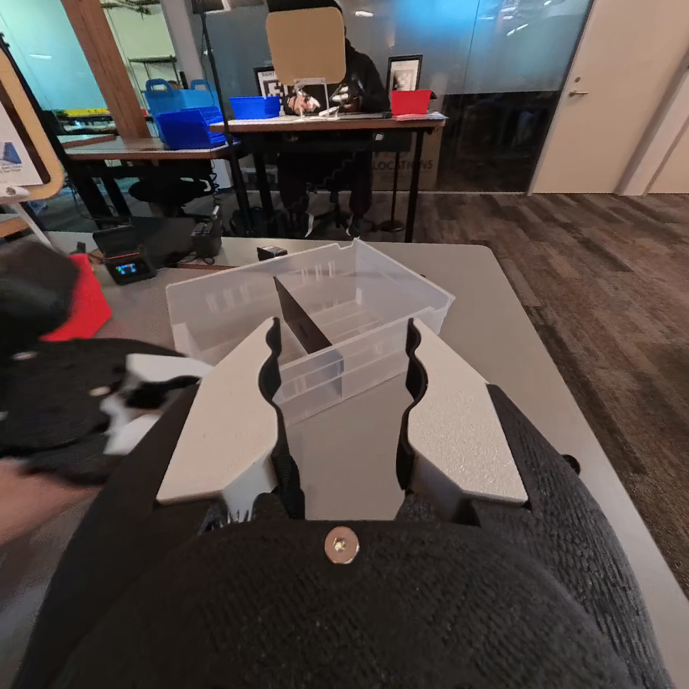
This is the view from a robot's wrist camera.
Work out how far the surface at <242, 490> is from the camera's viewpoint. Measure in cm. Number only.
6.5

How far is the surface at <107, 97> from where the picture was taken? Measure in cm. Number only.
225.4

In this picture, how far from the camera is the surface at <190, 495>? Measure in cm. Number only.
6.2

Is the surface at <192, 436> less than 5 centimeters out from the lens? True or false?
false

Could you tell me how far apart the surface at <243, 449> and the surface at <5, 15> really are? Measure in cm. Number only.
584.7

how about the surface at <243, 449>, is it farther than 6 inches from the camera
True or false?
false

